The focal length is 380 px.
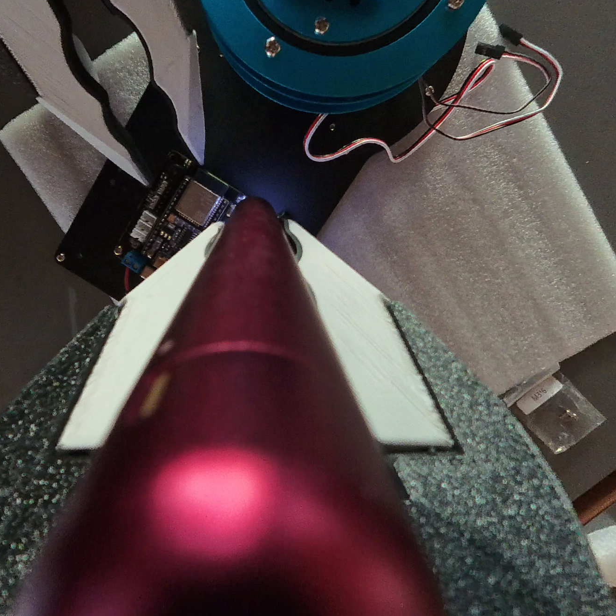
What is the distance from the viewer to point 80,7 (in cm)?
18.5

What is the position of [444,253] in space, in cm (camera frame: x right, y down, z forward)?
(8.3, -3.6, 24.6)

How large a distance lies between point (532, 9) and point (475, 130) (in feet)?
0.241

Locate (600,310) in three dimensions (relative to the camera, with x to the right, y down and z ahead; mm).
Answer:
(181, -2, 267)

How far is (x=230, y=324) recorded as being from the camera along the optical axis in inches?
2.64

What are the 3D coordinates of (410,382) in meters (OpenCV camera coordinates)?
(0.019, 0.014, 0.079)

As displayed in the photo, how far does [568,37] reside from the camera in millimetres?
223

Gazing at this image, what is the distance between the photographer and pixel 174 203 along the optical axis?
0.184m

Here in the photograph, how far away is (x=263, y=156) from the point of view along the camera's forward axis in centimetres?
21.0

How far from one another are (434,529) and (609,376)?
28.9 cm

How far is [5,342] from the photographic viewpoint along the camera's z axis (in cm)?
23.1

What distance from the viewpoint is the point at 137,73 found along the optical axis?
195 mm

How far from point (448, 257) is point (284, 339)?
205mm

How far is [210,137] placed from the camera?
20.4cm

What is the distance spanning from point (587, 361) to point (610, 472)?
84 mm

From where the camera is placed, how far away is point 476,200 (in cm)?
23.9

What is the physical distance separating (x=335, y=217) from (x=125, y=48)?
0.160 m

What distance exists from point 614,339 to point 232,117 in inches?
11.08
